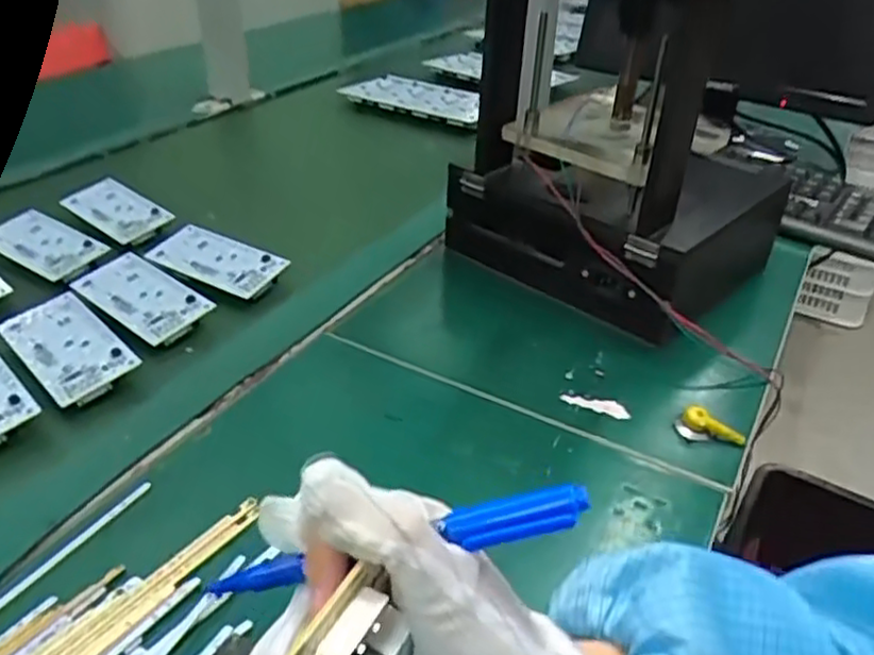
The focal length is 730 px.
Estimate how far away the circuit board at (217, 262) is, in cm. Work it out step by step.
Edges: (144, 254), (289, 264)
Physical size ≈ 11.5 cm
Size in pixels = √((289 - 144)² + (264 - 254)²) = 145 px
Distance from the camera = focal length · physical size / size in pixels = 730 · 11.5 / 145 = 57.9 cm
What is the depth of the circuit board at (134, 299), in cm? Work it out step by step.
Edges: (70, 284), (215, 306)
Physical size ≈ 10.7 cm
Size in pixels = √((215 - 70)² + (306 - 284)²) = 147 px
Distance from the camera = focal length · physical size / size in pixels = 730 · 10.7 / 147 = 53.1 cm
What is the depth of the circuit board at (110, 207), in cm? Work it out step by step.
Edges: (60, 201), (174, 218)
Physical size ≈ 10.0 cm
Size in pixels = √((174 - 60)² + (218 - 201)²) = 115 px
Distance from the camera = focal length · physical size / size in pixels = 730 · 10.0 / 115 = 63.5 cm
